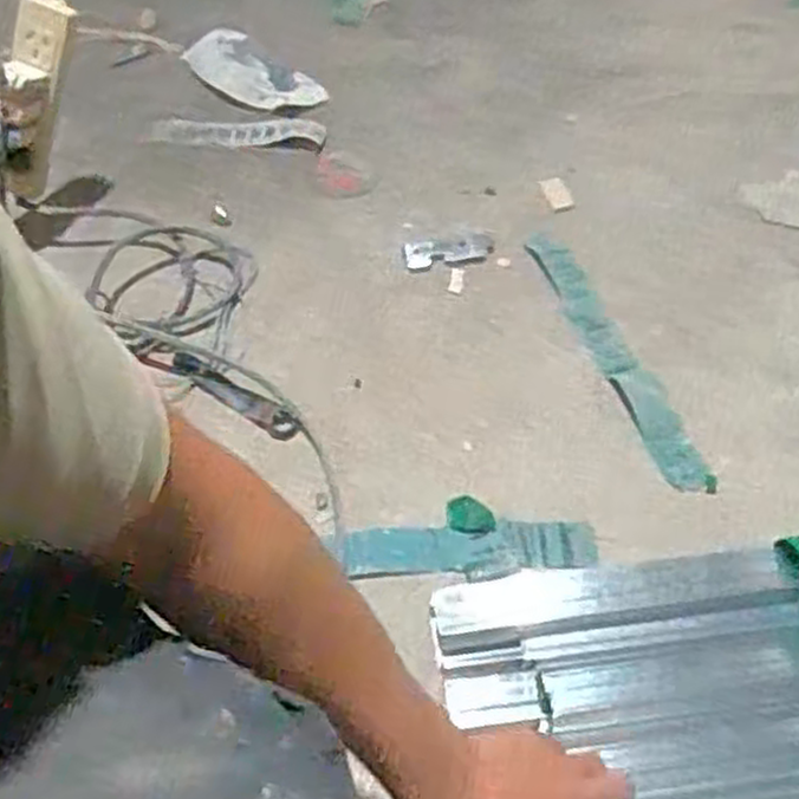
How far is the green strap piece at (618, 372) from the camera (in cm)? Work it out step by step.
Edge pixels: (542, 236), (700, 492)
Actual size ≈ 29.1 cm
Size in pixels = √((700 - 542)² + (492 - 236)²) = 301 px
Focal length ≈ 900 px
Depth = focal length × actual size / size in pixels = 900 × 29.1 / 301 = 87.0 cm
